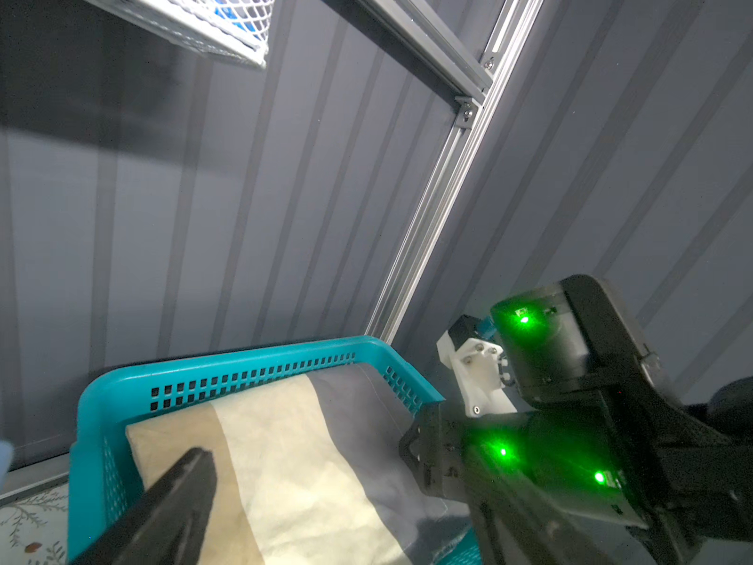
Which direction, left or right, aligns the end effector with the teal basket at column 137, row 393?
From the hand's current position, the teal basket at column 137, row 393 is to the left.
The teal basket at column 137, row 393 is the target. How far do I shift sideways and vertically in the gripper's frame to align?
To line the gripper up with the teal basket at column 137, row 393 in its own frame, it should move 16.4 centimeters left and 10.9 centimeters down.
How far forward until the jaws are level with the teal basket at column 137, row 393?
The along-axis distance from the fingertips to the teal basket at column 137, row 393 works out to 13.2 centimeters.
